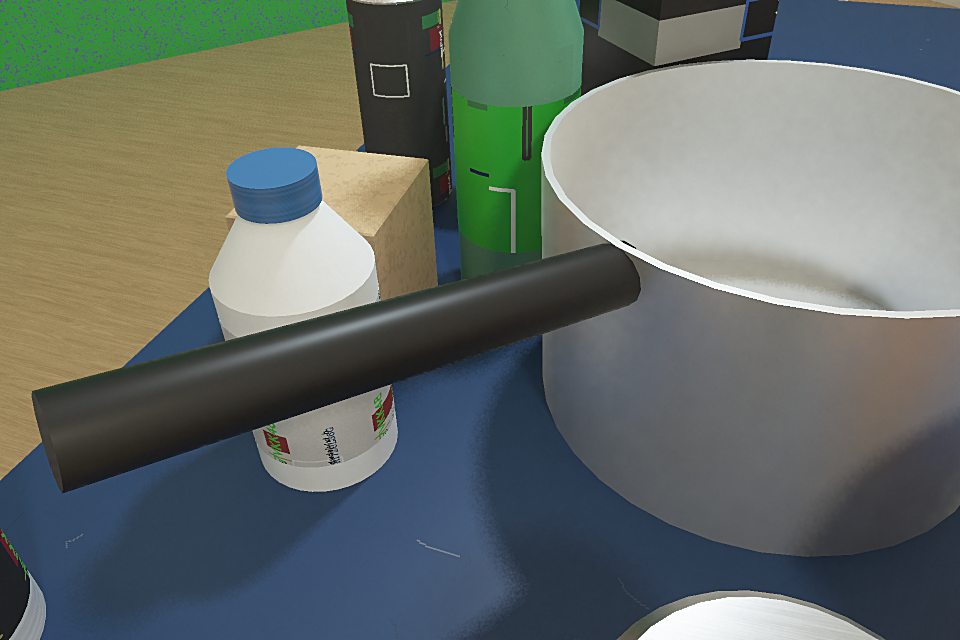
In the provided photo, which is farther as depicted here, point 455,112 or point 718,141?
point 718,141

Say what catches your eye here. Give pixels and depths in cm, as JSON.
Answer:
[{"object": "pot", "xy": [679, 348], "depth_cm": 25.0}]

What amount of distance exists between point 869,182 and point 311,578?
314 millimetres

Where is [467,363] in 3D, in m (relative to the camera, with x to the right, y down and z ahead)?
(-0.006, 0.021, 0.379)

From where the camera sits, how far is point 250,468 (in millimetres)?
330

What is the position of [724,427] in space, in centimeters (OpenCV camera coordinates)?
(8.1, 3.6, 25.9)

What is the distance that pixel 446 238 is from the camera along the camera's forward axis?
18.46 inches

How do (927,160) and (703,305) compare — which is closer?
(703,305)

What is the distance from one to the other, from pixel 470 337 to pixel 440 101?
0.927 ft

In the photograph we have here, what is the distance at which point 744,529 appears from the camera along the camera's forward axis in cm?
28.6

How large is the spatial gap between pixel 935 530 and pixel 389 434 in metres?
0.22

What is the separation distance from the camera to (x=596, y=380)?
29.1 cm

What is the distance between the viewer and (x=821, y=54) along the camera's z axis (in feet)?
2.27

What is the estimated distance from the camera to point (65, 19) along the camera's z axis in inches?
100.22

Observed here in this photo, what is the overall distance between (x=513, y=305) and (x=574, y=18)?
0.17 m

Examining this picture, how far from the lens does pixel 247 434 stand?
34.6 cm

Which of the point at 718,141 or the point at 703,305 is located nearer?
the point at 703,305

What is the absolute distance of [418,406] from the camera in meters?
0.36
